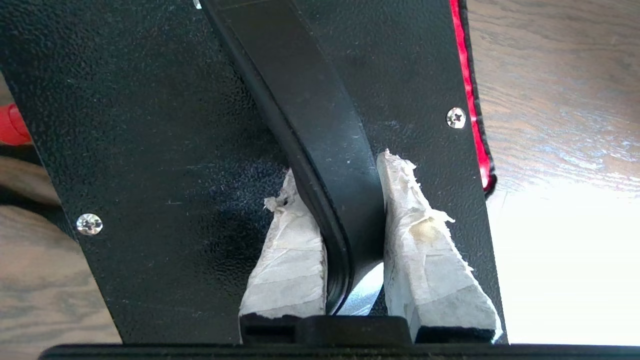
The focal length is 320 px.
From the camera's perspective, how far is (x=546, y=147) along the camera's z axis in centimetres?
46.1

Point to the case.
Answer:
(150, 150)

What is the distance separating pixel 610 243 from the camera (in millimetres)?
506

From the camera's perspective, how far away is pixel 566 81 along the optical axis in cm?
44.8

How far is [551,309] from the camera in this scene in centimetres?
50.3

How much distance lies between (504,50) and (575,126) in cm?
16.2

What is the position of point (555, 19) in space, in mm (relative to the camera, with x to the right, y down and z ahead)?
(316, -217, 428)

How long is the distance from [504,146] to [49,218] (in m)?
0.56

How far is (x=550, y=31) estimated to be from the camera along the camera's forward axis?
43.1 centimetres

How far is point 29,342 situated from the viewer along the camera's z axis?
36.2 cm

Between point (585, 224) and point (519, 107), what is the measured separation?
0.22 m

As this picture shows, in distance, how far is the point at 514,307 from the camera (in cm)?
48.7

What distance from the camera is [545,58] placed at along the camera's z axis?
17.18 inches

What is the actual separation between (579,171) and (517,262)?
0.541 feet

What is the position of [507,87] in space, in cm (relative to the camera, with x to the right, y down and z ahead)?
(25.3, -12.6, 43.3)
